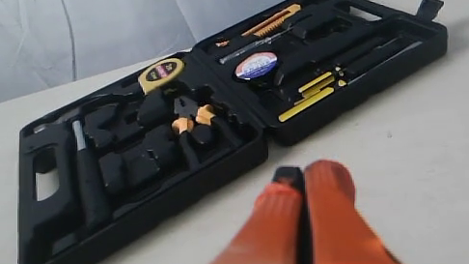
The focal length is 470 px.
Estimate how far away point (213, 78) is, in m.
0.529
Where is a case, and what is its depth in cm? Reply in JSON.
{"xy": [137, 150], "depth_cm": 46.5}
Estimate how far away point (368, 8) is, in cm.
58.6
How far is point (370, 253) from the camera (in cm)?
7.7
